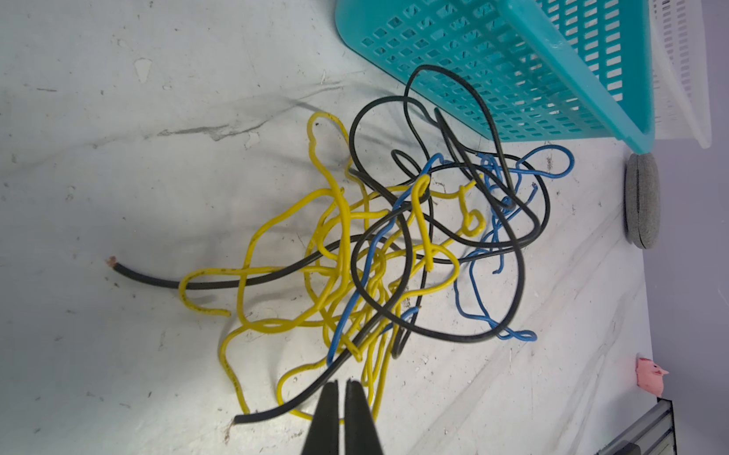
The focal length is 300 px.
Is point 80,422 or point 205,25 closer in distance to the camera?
point 80,422

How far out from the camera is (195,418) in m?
0.13

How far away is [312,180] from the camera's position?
179 millimetres

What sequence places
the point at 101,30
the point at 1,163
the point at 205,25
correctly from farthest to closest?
the point at 205,25, the point at 101,30, the point at 1,163

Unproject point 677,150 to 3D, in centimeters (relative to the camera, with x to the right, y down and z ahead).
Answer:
(58.1, -13.4, 60.0)

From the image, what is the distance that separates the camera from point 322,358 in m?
0.17

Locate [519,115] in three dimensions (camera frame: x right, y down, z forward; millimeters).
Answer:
(114, -77, 230)

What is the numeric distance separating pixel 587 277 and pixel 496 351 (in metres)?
0.23

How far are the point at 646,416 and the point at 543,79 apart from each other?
0.59 m

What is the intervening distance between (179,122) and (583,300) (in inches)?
18.44

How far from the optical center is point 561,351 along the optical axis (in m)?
0.35

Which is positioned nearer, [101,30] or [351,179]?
[101,30]

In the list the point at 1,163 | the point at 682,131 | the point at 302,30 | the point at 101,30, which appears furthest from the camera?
the point at 682,131

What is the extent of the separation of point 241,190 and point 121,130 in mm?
55

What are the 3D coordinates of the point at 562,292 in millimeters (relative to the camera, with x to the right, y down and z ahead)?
(231, 72, 366)

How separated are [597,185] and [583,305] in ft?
0.59

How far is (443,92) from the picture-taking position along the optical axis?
225 millimetres

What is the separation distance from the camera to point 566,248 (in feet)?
1.26

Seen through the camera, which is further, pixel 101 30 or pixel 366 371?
pixel 366 371

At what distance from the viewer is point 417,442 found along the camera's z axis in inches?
8.26

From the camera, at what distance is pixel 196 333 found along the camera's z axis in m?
0.14

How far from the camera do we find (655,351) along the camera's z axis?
597 mm

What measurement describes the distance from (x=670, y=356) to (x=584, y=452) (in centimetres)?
38.0
